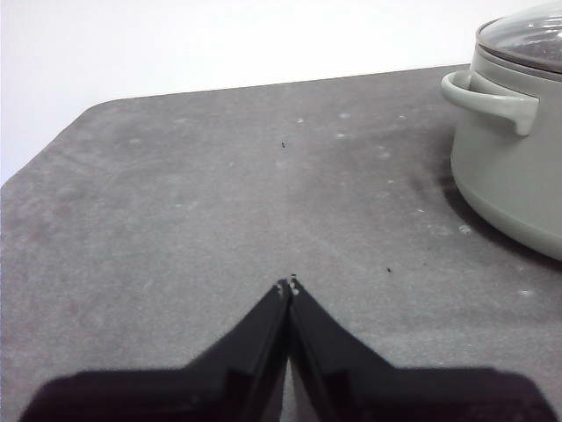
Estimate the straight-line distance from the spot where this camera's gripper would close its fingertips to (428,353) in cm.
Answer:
15.2

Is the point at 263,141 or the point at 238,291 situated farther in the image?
the point at 263,141

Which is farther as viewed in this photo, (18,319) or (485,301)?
(18,319)

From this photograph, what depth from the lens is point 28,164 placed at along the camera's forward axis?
538 millimetres

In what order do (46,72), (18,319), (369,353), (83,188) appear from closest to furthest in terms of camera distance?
(369,353), (18,319), (83,188), (46,72)

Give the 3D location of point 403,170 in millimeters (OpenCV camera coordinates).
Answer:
(126, -44, 431)

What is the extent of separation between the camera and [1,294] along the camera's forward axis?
0.324 meters

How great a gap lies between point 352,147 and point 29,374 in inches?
15.20

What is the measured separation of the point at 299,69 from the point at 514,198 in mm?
534

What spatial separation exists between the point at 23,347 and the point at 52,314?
0.030 m

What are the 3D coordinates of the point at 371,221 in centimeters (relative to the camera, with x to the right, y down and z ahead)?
(7.6, 0.9, 36.1)

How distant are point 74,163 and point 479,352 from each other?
1.663 feet

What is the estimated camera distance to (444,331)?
0.255 m

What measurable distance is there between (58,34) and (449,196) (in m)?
0.673

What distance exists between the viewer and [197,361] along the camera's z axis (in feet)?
0.274

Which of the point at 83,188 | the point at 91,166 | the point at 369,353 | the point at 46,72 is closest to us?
the point at 369,353

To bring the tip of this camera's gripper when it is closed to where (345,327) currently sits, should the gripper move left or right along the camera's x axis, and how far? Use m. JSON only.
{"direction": "right", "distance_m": 0.039}

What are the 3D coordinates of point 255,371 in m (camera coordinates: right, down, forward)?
(-0.006, 0.031, 0.078)

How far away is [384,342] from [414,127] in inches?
13.68

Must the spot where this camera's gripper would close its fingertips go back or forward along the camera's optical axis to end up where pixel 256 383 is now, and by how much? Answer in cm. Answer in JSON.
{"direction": "back", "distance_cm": 5.5}

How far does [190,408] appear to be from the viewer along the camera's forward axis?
0.170 ft

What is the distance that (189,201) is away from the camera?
0.417m

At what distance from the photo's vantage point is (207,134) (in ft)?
1.859

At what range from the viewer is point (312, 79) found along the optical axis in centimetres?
74.7

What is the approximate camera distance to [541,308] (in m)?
0.263

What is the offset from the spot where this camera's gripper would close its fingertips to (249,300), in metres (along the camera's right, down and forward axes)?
(-0.027, 0.038, 0.160)

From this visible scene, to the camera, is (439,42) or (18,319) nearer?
(18,319)
